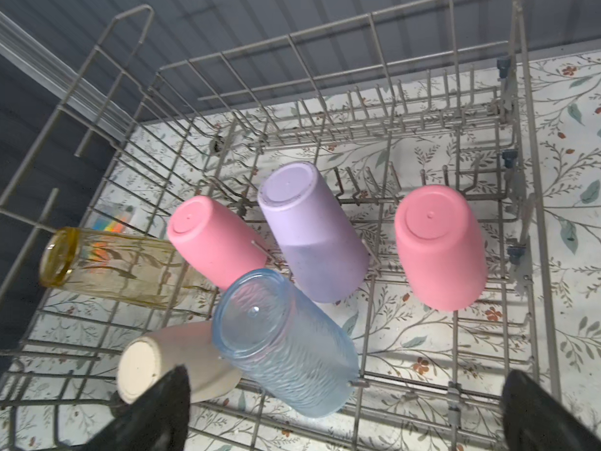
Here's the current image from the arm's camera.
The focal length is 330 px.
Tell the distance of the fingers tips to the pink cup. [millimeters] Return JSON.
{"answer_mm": 165}

